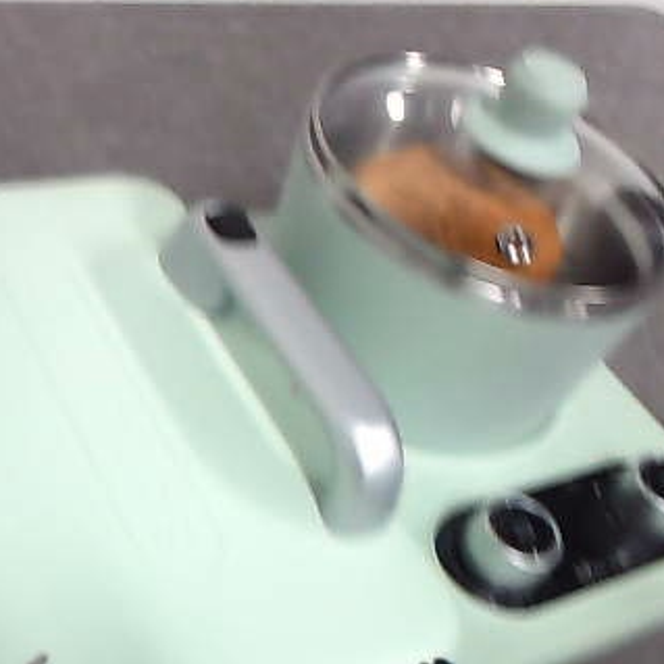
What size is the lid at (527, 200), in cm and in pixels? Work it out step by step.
True size ≈ 14.9 cm
Edge pixels: (370, 58), (637, 300)
Size in the image = √((637 - 370)² + (300 - 58)²) = 360 px
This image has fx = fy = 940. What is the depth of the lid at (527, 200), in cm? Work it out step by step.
Depth = focal length · true size / size in the image = 940 · 14.9 / 360 = 38.9 cm
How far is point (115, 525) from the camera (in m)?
0.290
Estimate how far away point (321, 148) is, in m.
0.350
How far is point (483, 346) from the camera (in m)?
0.343
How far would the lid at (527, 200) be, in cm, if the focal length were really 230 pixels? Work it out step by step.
Depth = focal length · true size / size in the image = 230 · 14.9 / 360 = 9.5 cm
